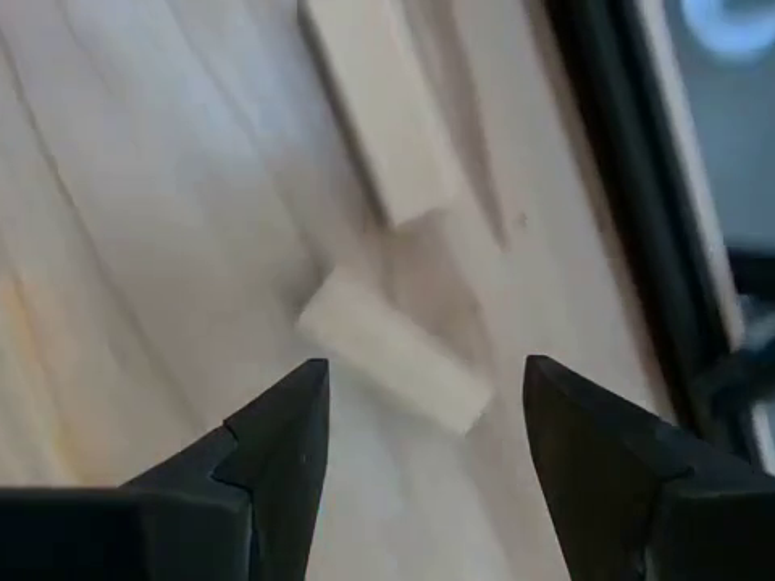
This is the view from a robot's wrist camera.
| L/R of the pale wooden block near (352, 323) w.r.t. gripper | left |
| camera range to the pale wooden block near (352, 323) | 17.8 cm |
